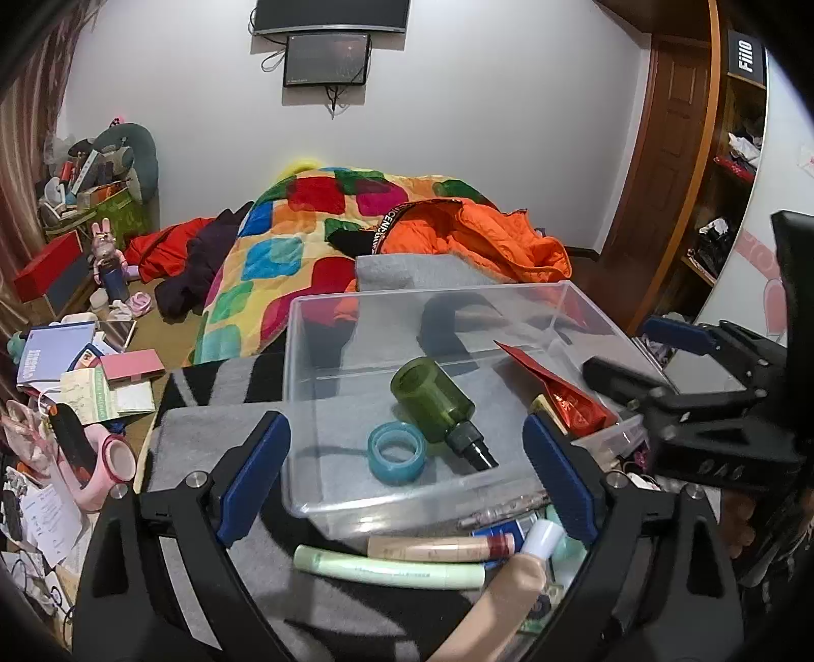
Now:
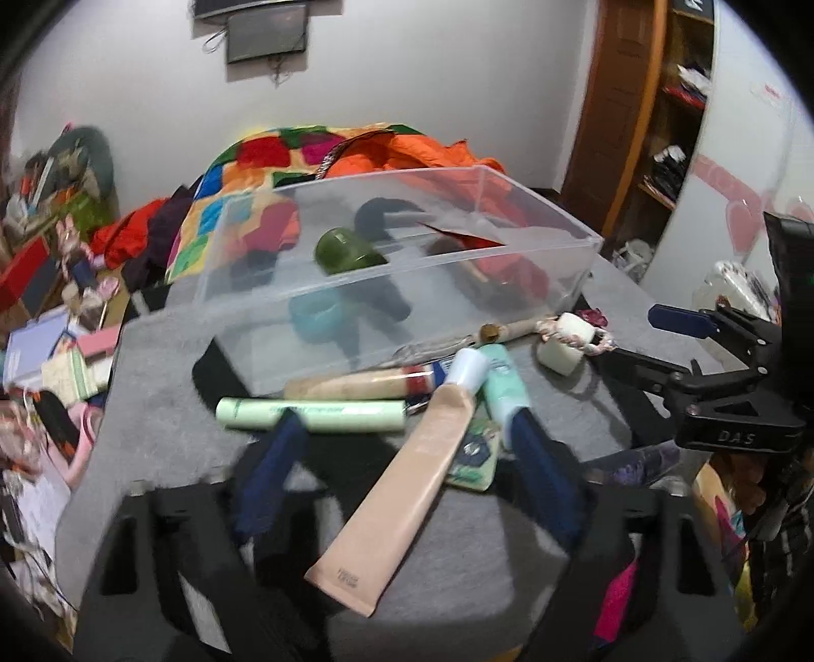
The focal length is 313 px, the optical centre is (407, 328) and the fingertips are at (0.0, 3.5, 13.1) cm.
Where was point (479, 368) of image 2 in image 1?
[554, 539]
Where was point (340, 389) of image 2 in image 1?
[426, 554]
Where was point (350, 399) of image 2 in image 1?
[435, 562]
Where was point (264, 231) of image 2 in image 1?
[334, 333]
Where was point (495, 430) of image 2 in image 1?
[556, 588]
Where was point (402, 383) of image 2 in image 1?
[485, 552]
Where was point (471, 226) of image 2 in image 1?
[546, 347]
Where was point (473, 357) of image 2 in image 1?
[551, 528]
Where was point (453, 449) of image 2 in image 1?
[525, 615]
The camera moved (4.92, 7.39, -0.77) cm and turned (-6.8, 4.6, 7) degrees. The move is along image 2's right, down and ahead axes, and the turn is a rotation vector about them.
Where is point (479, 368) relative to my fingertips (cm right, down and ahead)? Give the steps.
In image 1: (554, 539)
Lens distortion: too large to triangulate
Depth ≈ 16.4 cm
Right of the camera = (x - centre x) · depth / focal length = (479 - 407) · 16.4 / 313 = 3.8 cm
Down from the camera = (y - centre y) · depth / focal length = (368 - 328) · 16.4 / 313 = 2.1 cm
Offset = (right, down, depth) - fingertips = (3.8, 2.1, 16.4) - (0.0, 3.5, 13.1) = (3.8, -1.4, 3.3) cm
Between the fingers? no
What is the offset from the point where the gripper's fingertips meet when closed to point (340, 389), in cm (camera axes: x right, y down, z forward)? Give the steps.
In image 1: (426, 554)
Lens distortion: too large to triangulate
Depth ≈ 16.4 cm
Right of the camera = (x - centre x) · depth / focal length = (340 - 407) · 16.4 / 313 = -3.5 cm
Down from the camera = (y - centre y) · depth / focal length = (389 - 328) · 16.4 / 313 = 3.2 cm
Offset = (right, down, depth) - fingertips = (-3.5, 3.2, 16.4) - (0.0, 3.5, 13.1) = (-3.5, -0.3, 3.3) cm
Between the fingers? no
